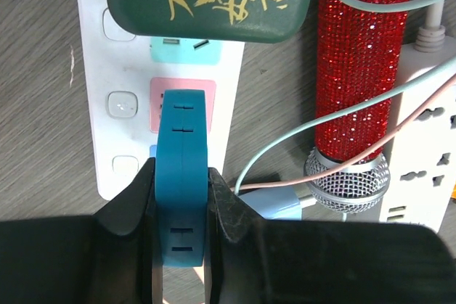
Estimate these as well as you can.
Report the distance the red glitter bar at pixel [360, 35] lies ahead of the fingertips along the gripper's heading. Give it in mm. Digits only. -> 47
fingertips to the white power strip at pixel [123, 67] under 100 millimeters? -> yes
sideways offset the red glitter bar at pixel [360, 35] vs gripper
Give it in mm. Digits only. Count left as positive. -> -83
